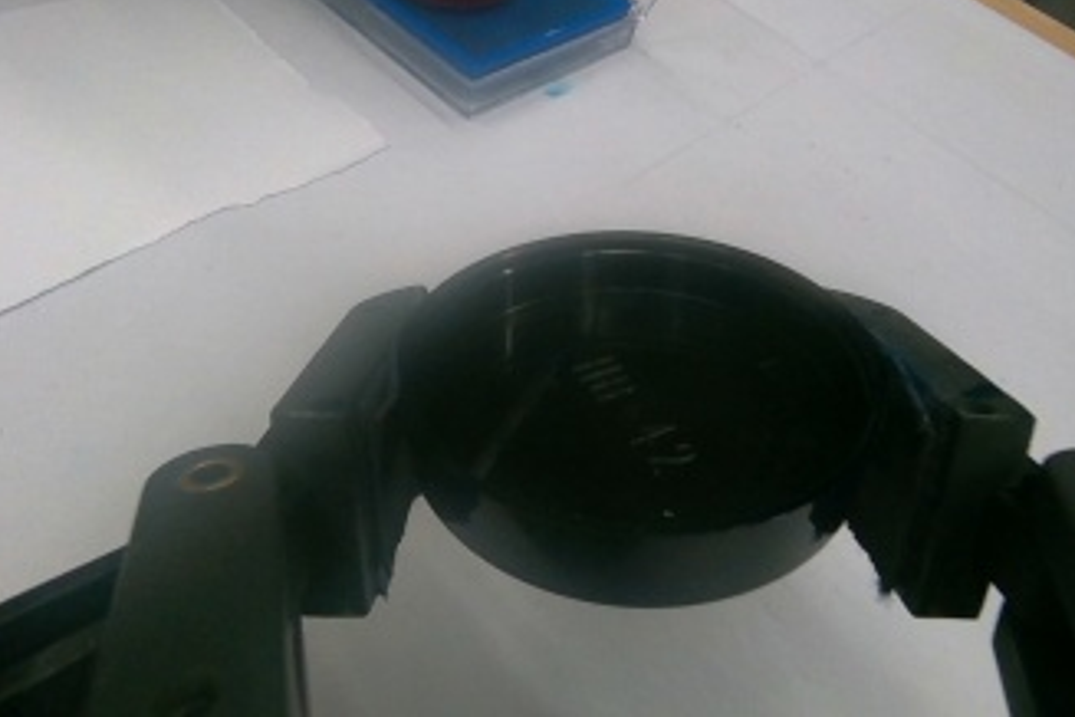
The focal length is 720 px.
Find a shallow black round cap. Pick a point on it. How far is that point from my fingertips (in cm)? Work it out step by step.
Where the fingertips would meet: pixel (616, 377), depth ≈ 11.2 cm
Shallow black round cap: pixel (642, 379), depth ≈ 10.7 cm
Forward = object depth - fingertip depth = 10.7 - 11.2 = -0.5 cm
Right of the fingertips ≈ 0.4 cm
Down from the fingertips ≈ 0.0 cm
Straight-line distance = √(forward² + right² + down²) = √((-0.5)² + 0.4² + 0.0²) = 0.6 cm
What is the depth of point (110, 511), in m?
0.14
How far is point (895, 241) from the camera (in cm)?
24.1
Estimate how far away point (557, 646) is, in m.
0.14
